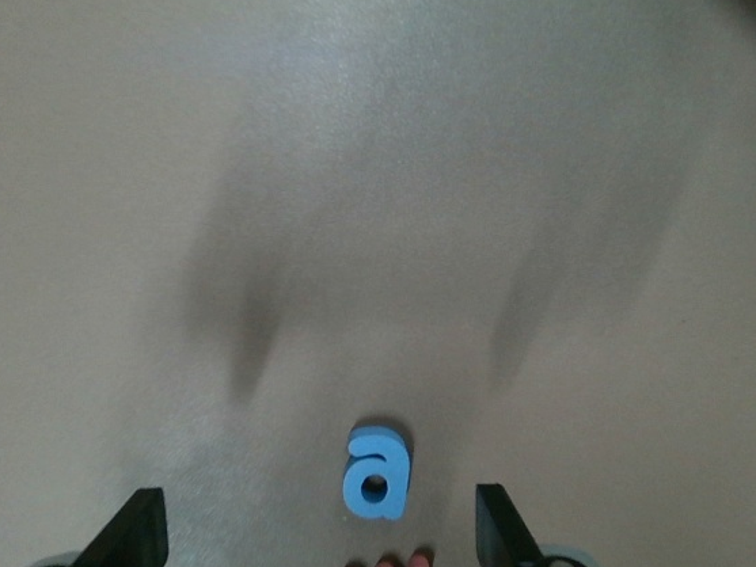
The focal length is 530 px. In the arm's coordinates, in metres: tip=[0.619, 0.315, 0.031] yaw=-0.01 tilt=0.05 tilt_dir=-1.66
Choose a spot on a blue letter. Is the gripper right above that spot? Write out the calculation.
Blue letter: pixel (379, 463)
Spot straight below the gripper: (328, 446)
Error right in the picture ≈ 0.019 m
Error up in the picture ≈ -0.004 m
Picture right, in the arm's axes = (cos(yaw), sin(yaw)) = (cos(-0.01), sin(-0.01)) = (1.000, -0.010)
Picture up, in the arm's axes = (-sin(yaw), cos(yaw)) = (0.010, 1.000)
Move = error right · picture right + error up · picture up = 0.019 · (1.000, -0.010) + (-0.004) · (0.010, 1.000) = (0.019, -0.004) m
Target = tip + move = (0.619, 0.315) + (0.019, -0.004) = (0.638, 0.311) m
Length of the move = √(0.019² + (-0.004)²) = 0.019 m
Lined up (within 0.02 m)? 0.019 < 0.02, so yes
